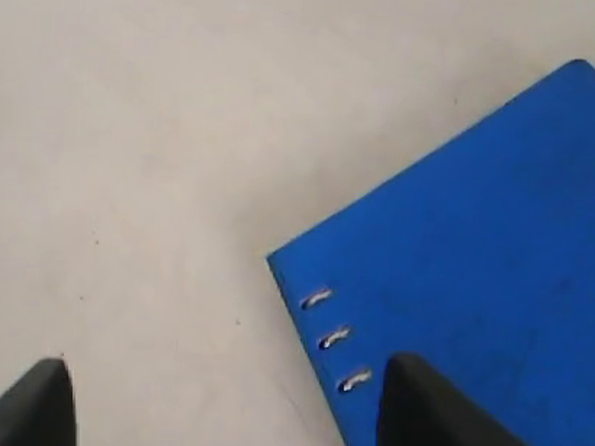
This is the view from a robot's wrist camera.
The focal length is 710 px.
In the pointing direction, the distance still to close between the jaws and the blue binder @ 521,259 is 0.143 meters.
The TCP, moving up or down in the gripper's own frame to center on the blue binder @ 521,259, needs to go 0.036 meters down.
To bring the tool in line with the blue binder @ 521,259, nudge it right.
